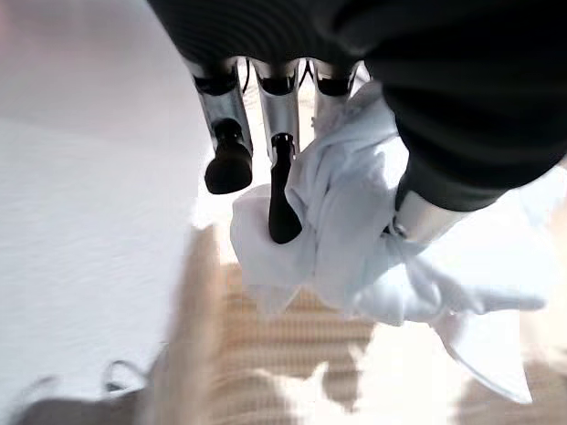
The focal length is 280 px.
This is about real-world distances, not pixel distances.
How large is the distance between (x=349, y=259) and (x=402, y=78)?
7.7cm

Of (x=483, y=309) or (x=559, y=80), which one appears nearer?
(x=559, y=80)

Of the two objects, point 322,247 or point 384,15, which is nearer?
point 384,15

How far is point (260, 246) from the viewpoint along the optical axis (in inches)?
5.47

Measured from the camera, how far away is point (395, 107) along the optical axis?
0.062m

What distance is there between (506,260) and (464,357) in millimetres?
75

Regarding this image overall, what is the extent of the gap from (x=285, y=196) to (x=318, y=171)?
2.0 centimetres

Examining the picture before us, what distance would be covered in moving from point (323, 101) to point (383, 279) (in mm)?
80

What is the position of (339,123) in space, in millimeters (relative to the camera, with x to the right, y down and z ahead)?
(23, -36, 118)

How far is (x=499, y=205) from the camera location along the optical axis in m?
0.137

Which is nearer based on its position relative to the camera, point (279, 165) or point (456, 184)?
point (456, 184)

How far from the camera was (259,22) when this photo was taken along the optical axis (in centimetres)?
6.4

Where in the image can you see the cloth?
(350, 230)

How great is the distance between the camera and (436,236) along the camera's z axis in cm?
10.6

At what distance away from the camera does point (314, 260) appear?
12.8 cm

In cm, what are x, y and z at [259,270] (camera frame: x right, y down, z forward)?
(-1.2, 2.9, 14.2)

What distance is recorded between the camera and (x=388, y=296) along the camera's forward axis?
0.121 m

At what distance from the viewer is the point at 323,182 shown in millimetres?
117
